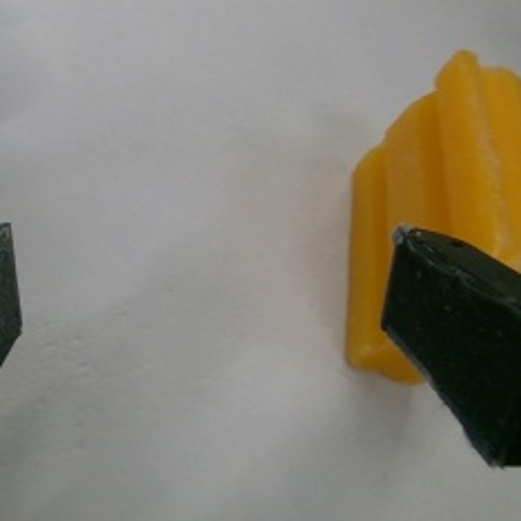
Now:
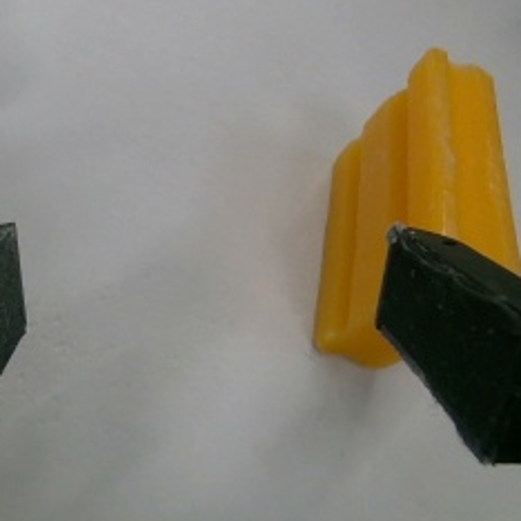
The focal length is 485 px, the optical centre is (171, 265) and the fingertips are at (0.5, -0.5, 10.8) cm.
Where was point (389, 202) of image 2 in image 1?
[426, 207]
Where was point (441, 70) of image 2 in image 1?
[473, 71]
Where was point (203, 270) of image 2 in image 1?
[226, 282]
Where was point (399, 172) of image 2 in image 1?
[435, 177]
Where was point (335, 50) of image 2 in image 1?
[349, 58]
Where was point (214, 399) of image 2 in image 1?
[244, 417]
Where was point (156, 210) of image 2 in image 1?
[174, 220]
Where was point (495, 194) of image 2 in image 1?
out of view
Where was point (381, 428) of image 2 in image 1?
[422, 448]
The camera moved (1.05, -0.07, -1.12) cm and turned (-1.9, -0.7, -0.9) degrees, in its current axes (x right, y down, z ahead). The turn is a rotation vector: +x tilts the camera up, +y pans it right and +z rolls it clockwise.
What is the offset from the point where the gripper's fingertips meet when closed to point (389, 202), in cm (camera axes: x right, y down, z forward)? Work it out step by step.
In image 1: (426, 207)
Lens distortion: small
Without the rotation = (426, 207) rotated by (1.9, 0.7, 0.9) degrees = (436, 194)
Parallax in x = 436 - 389 = 47 px
Pixels from centre = 436 - 171 = 265 px
Depth = (focal length * move right - pixels from centre * move ahead) / parallax = (485 * 1.05 - 265 * (-1.12)) / 47 = (509.25 - (-296.8)) / 47 = 806.05 / 47 = 17.1 cm
Right of the camera = (x - centre x) * depth / focal length = (389 - 171) * 17.1 / 485 = 7.7 cm
Down from the camera = (y - centre y) * depth / focal length = (202 - 265) * 17.1 / 485 = -2.2 cm
Offset = (right, down, depth) - fingertips = (7.7, -2.2, 17.1) - (0.5, -0.5, 10.8) = (7.2, -1.7, 6.3) cm
Is that point where the fingertips would close? no
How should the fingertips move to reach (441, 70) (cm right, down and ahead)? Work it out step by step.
In image 1: (473, 71)
Lens distortion: small
Without the rotation = (473, 71) rotated by (1.9, 0.7, 0.9) degrees = (489, 55)
Parallax in x = 489 - 441 = 48 px
Pixels from centre = 489 - 171 = 318 px
Depth = (focal length * move right - pixels from centre * move ahead) / parallax = (485 * 1.05 - 318 * (-1.12)) / 48 = (509.25 - (-356.16)) / 48 = 865.41 / 48 = 18.0 cm
Right of the camera = (x - centre x) * depth / focal length = (441 - 171) * 18.0 / 485 = 10.0 cm
Down from the camera = (y - centre y) * depth / focal length = (70 - 265) * 18.0 / 485 = -7.2 cm
Offset = (right, down, depth) - fingertips = (10.0, -7.2, 18.0) - (0.5, -0.5, 10.8) = (9.5, -6.7, 7.2) cm
Is that point where the fingertips would close? no
